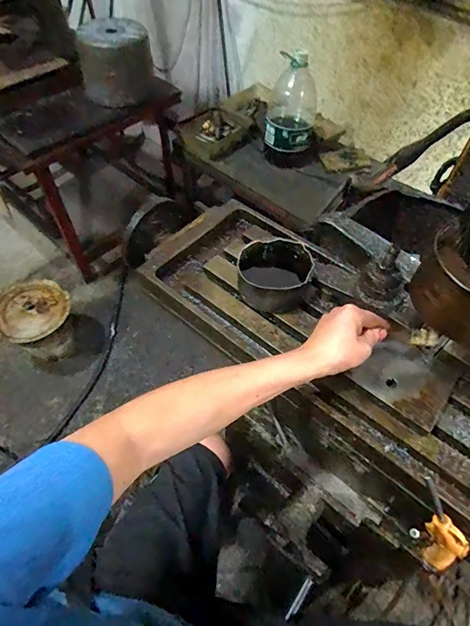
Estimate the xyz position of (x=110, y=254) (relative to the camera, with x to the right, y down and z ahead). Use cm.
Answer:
(-54.7, -26.0, 169.8)

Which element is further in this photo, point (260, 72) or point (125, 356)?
point (260, 72)

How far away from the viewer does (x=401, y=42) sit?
1.390 meters

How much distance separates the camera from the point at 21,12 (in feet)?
4.591

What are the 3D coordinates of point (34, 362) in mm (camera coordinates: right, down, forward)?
(-744, 185, 1424)

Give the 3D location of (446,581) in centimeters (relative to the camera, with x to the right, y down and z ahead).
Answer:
(59.8, 76.2, 108.9)

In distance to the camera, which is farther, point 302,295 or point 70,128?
point 70,128

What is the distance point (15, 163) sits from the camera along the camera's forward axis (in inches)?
49.04

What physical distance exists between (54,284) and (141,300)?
356mm

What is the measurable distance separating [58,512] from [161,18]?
210.6cm

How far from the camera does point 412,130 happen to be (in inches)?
62.72

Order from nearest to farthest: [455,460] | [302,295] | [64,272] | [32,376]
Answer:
[455,460]
[302,295]
[32,376]
[64,272]

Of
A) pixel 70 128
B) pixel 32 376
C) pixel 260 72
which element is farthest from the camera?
pixel 260 72

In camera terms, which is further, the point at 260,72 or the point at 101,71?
the point at 260,72

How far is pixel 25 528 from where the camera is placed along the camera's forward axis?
234 millimetres

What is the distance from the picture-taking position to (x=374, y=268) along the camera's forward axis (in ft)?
1.623

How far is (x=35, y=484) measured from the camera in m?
0.258

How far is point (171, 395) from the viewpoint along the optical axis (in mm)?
372

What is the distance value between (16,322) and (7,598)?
127.8 cm

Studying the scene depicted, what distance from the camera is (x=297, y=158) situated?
4.820 ft

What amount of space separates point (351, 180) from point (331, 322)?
46.5 cm

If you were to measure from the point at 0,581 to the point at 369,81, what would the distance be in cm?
183.0

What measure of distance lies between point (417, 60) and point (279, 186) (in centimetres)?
67.2
